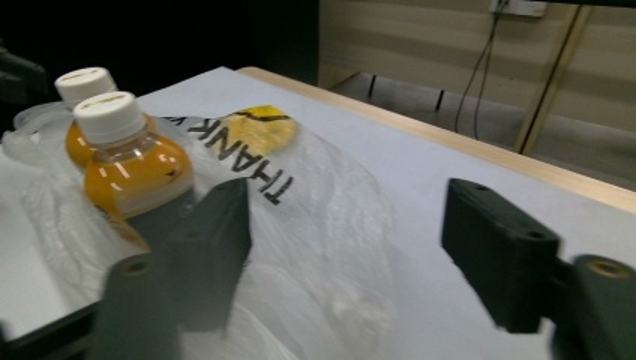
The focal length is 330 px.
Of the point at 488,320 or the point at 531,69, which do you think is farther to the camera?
the point at 531,69

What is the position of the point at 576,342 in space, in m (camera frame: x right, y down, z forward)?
(0.048, 0.030, 0.059)

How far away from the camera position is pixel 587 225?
0.972ft

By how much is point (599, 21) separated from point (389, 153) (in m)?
1.191

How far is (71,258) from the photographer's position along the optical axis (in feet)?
0.982

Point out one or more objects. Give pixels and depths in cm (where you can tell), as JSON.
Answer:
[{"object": "film", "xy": [315, 225]}, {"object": "bottles", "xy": [131, 173], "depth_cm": 17.8}]

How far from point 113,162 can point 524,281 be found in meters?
0.193

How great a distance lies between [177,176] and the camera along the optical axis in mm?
192

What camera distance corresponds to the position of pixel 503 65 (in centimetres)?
130.4

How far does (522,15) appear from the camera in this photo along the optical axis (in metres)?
1.178

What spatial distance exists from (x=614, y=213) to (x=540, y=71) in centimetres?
118.9

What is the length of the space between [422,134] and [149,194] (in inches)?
14.89

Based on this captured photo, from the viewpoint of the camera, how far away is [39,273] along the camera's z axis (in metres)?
0.295

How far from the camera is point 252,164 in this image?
0.283 meters

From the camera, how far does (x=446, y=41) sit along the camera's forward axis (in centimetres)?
138.1

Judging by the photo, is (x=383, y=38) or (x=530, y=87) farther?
(x=383, y=38)

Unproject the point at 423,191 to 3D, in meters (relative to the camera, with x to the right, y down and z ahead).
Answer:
(0.112, 0.012, 0.345)

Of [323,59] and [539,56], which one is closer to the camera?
[539,56]
